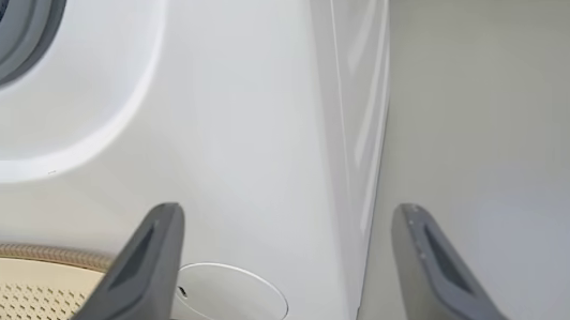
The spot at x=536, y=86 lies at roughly 70 centimetres from the camera.
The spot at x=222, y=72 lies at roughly 28 centimetres from the camera.
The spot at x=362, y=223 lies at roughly 47 centimetres from the camera.
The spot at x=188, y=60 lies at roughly 28 centimetres from the camera.
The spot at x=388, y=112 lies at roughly 69 centimetres from the camera.
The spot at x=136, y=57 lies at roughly 30 centimetres from the camera.
